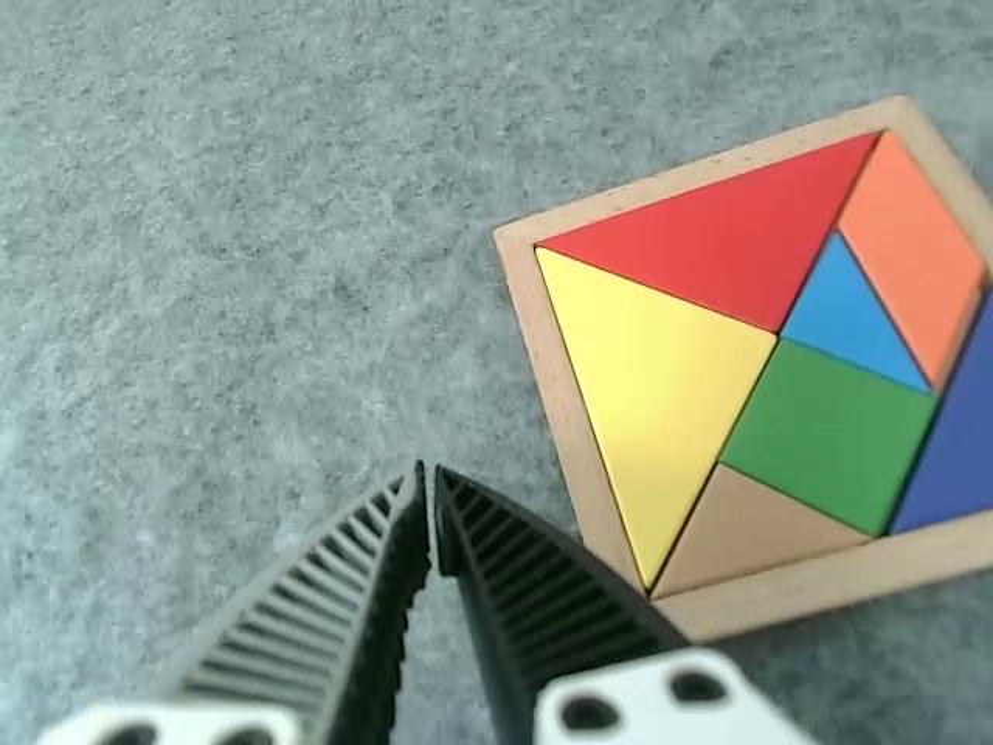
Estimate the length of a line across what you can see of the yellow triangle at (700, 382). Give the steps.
Physical size ≈ 4.4 cm
Edge pixels: (589, 419), (763, 362)
Apparent size = sqrt((763 - 589)^2 + (419 - 362)^2) = 183 px
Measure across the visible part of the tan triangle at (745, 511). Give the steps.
Physical size ≈ 2.2 cm
Edge pixels: (736, 473), (761, 570)
Apparent size = sqrt((761 - 736)^2 + (570 - 473)^2) = 100 px
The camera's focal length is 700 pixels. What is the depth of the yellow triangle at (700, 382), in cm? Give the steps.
Depth = focal length * physical size / apparent size = 700 * 4.4 / 183 = 16.8 cm
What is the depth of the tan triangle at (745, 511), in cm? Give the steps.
Depth = focal length * physical size / apparent size = 700 * 2.2 / 100 = 15.4 cm
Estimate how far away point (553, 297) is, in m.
0.191
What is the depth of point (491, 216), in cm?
22.0
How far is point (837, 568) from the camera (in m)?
0.148
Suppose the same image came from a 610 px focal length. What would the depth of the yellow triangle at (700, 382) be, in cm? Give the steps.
Depth = focal length * physical size / apparent size = 610 * 4.4 / 183 = 14.7 cm
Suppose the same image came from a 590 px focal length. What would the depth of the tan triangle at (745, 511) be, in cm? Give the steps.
Depth = focal length * physical size / apparent size = 590 * 2.2 / 100 = 13.0 cm
